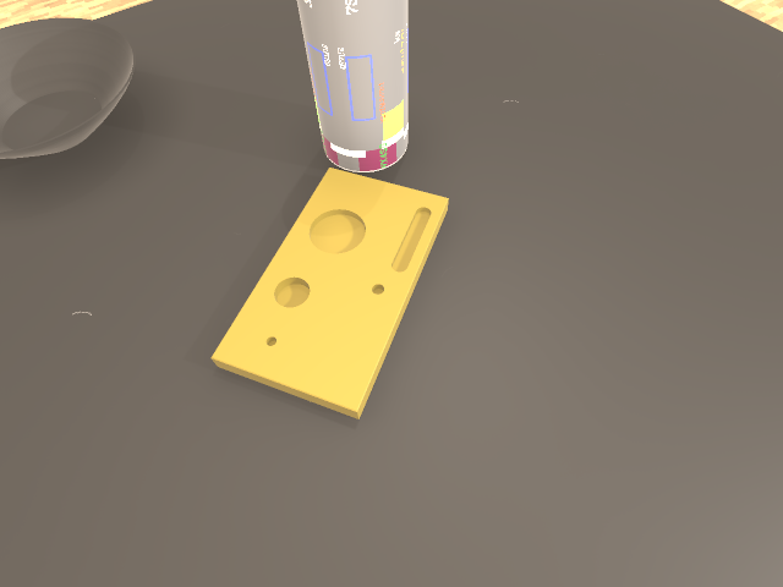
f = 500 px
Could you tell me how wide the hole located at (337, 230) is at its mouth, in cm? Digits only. 3
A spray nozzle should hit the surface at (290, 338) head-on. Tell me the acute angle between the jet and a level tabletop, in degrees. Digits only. 90
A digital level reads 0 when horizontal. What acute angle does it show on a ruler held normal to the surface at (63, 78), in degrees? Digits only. 52
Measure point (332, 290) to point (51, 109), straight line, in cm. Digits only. 25
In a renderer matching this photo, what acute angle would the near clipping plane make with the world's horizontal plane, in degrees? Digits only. 32
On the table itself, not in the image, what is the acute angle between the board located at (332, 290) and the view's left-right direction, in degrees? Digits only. 69
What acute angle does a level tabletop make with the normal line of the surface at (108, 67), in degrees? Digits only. 50
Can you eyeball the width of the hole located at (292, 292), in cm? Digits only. 2
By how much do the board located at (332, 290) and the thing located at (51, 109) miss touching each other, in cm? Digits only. 13
